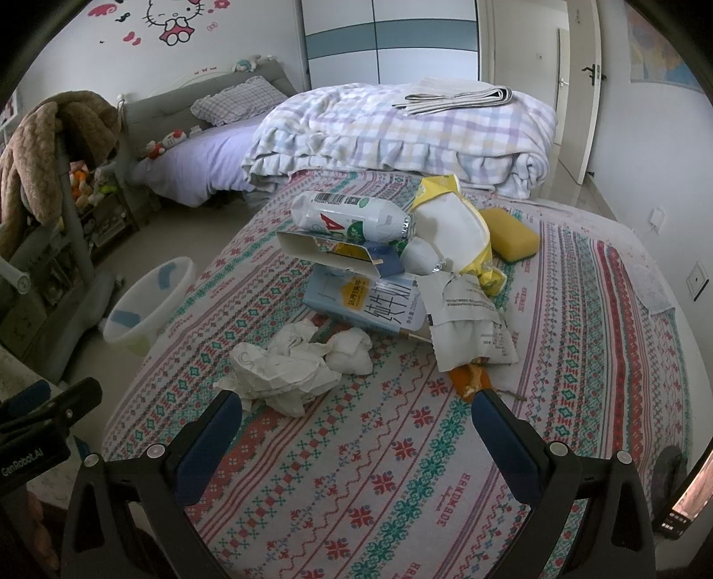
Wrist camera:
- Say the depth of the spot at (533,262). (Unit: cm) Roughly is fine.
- Approximately 30 centimeters.
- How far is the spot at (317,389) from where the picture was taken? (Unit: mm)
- Approximately 182 millimeters.
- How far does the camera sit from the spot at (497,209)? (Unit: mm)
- Approximately 327 millimeters.
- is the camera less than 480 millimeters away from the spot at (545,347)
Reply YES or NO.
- YES.
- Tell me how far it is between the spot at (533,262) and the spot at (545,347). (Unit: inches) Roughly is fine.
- Approximately 5 inches.
